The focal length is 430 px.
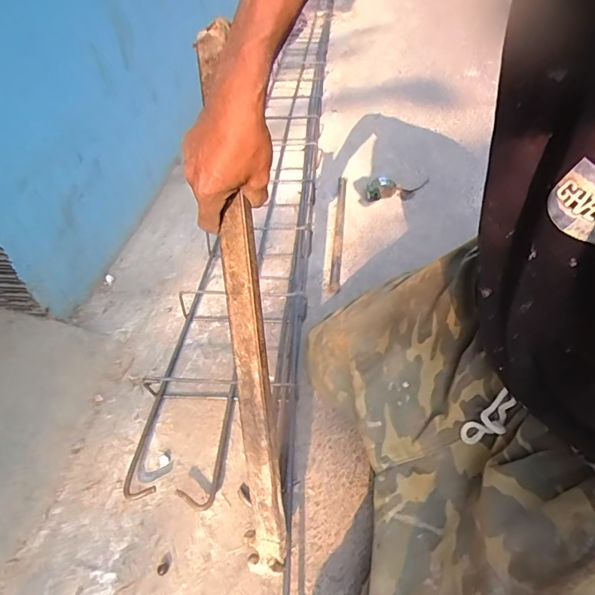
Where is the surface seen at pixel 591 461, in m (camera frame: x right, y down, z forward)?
(0.249, 0.139, 0.364)

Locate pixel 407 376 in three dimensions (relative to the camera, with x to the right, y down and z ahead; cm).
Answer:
(14.0, 10.1, 54.7)

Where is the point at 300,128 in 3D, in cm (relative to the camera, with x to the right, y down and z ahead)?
(1.1, -69.1, 175.6)

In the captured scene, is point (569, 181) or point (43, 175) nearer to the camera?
point (569, 181)

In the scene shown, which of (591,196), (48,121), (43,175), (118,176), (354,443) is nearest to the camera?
(591,196)

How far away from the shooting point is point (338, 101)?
6.322 ft

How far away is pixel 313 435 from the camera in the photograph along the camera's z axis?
2.329ft

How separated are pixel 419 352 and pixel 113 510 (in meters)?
0.485

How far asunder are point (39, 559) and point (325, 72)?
2.334m

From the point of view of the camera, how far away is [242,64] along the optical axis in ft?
1.146

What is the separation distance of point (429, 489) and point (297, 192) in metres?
1.036

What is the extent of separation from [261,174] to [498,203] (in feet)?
0.682

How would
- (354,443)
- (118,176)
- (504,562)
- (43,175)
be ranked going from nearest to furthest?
(504,562) < (354,443) < (43,175) < (118,176)

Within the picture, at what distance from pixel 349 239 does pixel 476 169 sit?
0.490 meters

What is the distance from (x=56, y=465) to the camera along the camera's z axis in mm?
662

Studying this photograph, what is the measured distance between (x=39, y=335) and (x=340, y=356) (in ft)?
1.859

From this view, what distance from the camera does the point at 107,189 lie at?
132.6 cm

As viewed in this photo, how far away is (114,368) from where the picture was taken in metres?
0.792

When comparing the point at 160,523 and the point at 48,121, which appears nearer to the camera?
the point at 160,523

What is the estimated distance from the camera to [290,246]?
1.120 m

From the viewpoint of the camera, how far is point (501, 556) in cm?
35.5

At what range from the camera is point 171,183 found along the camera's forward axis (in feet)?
4.290

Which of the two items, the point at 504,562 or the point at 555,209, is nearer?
the point at 555,209
